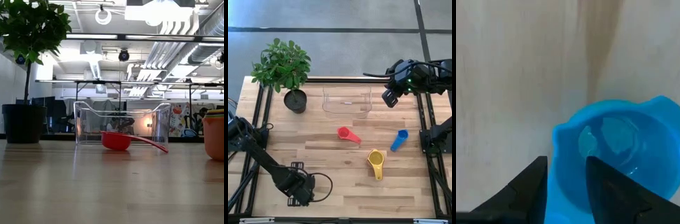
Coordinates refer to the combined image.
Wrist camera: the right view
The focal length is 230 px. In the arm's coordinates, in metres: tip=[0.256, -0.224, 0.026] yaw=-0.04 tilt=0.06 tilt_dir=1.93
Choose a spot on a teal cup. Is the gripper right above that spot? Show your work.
Teal cup: pixel (631, 150)
Spot straight below the gripper: (568, 162)
Offset right in the image: about 0.040 m
Offset up in the image: about -0.003 m
Image right, in the arm's axes = (cos(yaw), sin(yaw)) = (cos(-0.04), sin(-0.04)) = (0.999, -0.040)
Image up, in the arm's axes = (-sin(yaw), cos(yaw)) = (0.040, 0.999)
Move = offset right * image right + offset up * image up = 0.040 * (0.999, -0.040) + (-0.003) * (0.040, 0.999) = (0.040, -0.005) m
Target = tip + move = (0.256, -0.224) + (0.040, -0.005) = (0.296, -0.229) m
Distance to move = sqrt(0.040^2 + (-0.005)^2) = 0.040 m
Lined up (within 0.02 m)? 0.040 >= 0.02, so no
